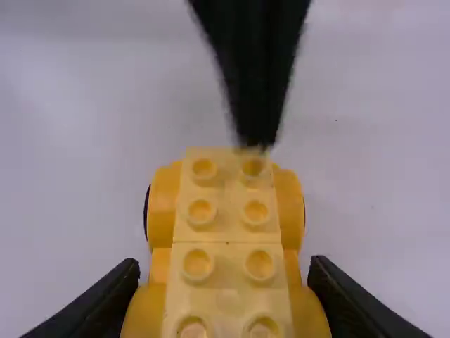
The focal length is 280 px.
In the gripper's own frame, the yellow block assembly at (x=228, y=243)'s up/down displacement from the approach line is 2 centimetres up.
